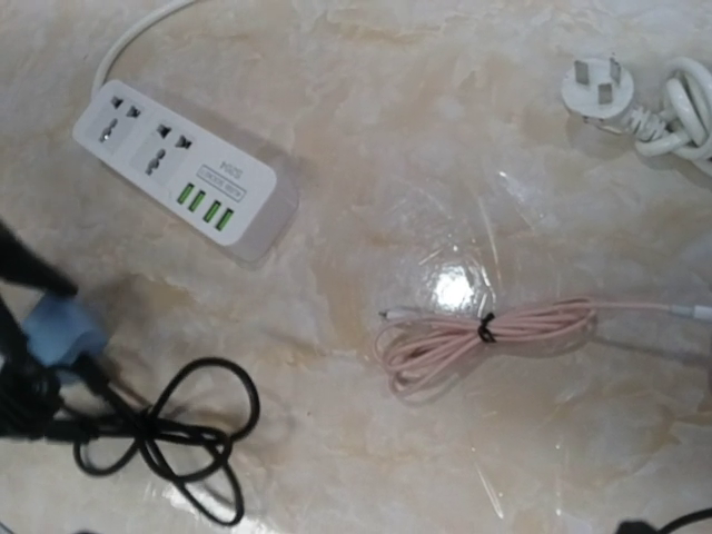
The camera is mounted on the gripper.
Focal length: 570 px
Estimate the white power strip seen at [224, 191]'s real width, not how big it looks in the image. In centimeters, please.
4.8cm
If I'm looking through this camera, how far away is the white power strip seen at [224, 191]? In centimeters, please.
29.8cm
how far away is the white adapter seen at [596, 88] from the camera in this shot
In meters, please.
0.253m
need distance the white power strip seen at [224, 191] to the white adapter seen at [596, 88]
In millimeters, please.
196mm
